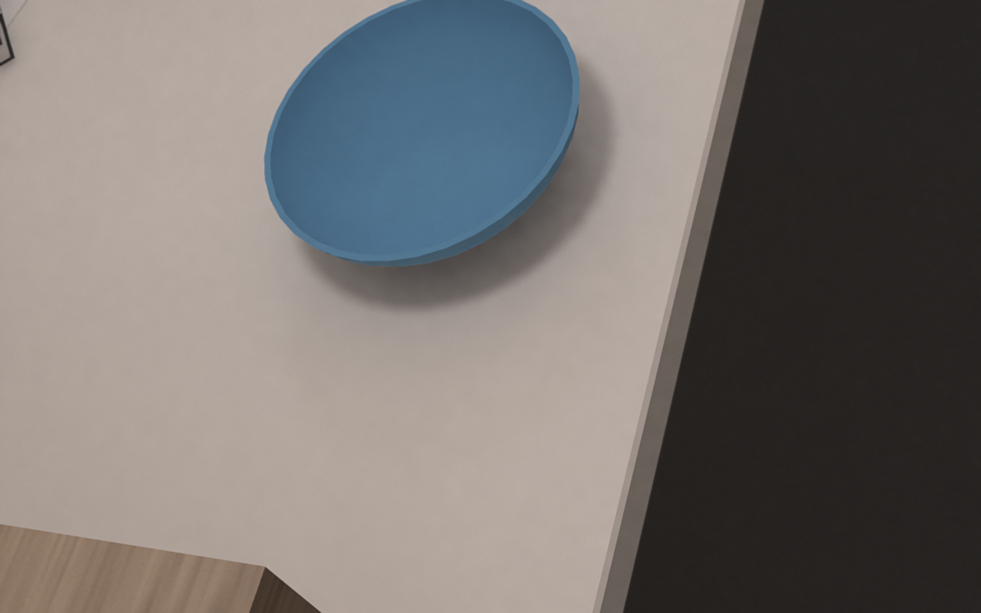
At what distance from the camera does the bowl at <423, 130> appear? (in mm)
659 millimetres
At what distance from the camera does the point at <18, 44> appear? (in mm)
798 millimetres
At what distance from the camera does the point at <661, 593> appear? (in mm)
1161 millimetres
At what distance from the camera does the point at <380, 180> appear? (in mm)
652 millimetres
At what distance from the camera does the point at <900, 152> appear? (in mm)
1302 millimetres
At what distance from the camera does the point at <445, 378> appear? (in mm)
589 millimetres
